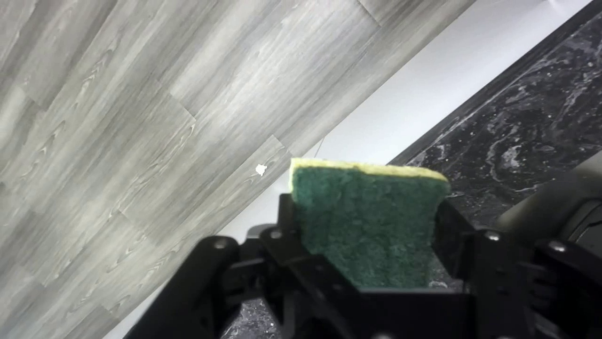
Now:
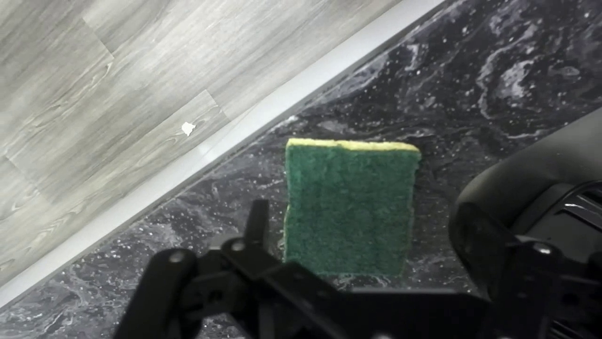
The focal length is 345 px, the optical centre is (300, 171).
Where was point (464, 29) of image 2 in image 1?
[471, 133]
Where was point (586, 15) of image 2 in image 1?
[549, 116]
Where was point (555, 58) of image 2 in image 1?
[535, 142]
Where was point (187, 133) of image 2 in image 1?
[260, 173]
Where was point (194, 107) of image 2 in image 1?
[264, 150]
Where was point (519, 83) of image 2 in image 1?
[515, 158]
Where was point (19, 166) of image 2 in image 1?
[129, 217]
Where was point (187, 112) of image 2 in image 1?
[259, 155]
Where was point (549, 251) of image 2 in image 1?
on the gripper
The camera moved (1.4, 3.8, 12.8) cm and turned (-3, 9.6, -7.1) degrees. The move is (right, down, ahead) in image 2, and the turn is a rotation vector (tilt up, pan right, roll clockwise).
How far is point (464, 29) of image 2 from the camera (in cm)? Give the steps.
Match in image 1: (471, 133)
Lens distortion: small
Without the rotation = (471, 133) rotated by (3, -9.6, 7.1) degrees = (409, 134)
Shift in y = 134 - 29 = 105 px
Pixels from centre = 134 - 171 = -37 px
Depth = (focal length · move down - pixels from centre · move ahead) / shift = (345 · 3.8 - (-37) · 12.8) / 105 = (1311 - (-473.6)) / 105 = 1784.6 / 105 = 17.0 cm
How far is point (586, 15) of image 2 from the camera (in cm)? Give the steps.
Match in image 1: (549, 116)
Lens distortion: small
Without the rotation = (549, 116) rotated by (3, -9.6, 7.1) degrees = (477, 129)
Shift in y = 129 - 15 = 114 px
Pixels from centre = 129 - 171 = -42 px
Depth = (focal length · move down - pixels from centre · move ahead) / shift = (345 · 3.8 - (-42) · 12.8) / 114 = (1311 - (-537.6)) / 114 = 1848.6 / 114 = 16.2 cm
